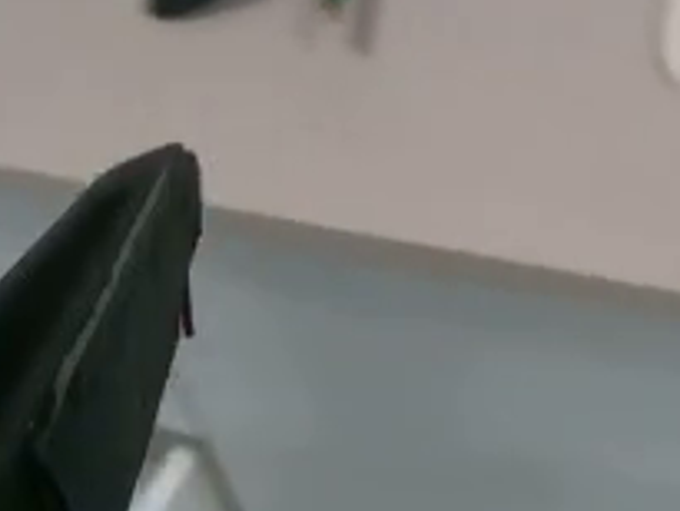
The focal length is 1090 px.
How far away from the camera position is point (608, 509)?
0.60m

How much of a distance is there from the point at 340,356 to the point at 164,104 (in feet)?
0.50

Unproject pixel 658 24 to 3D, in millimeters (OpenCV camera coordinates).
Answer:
(169, -123, 558)

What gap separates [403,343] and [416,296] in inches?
1.78

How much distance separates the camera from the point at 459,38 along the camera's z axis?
0.57 m

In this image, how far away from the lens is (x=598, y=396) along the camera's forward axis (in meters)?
0.52

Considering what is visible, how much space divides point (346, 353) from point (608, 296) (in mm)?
165

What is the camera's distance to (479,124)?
20.34 inches

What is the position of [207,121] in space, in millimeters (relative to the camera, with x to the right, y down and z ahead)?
(-62, -65, 540)

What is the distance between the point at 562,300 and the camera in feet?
1.54

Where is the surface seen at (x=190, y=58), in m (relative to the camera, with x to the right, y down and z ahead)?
(-0.075, -0.102, 0.580)

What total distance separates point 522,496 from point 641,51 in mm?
262

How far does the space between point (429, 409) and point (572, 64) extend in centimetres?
19.6

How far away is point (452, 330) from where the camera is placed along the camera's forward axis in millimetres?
514

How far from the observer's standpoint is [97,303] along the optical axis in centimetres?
10.3

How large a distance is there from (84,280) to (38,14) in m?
0.55

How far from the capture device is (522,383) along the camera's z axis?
53.0 cm

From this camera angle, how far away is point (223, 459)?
73.0 centimetres
